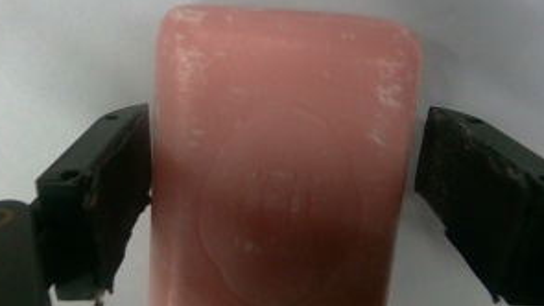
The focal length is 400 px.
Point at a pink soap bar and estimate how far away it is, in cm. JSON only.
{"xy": [286, 83], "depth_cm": 6.4}
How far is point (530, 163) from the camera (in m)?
0.066
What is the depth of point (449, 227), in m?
0.082
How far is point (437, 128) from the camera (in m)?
0.087
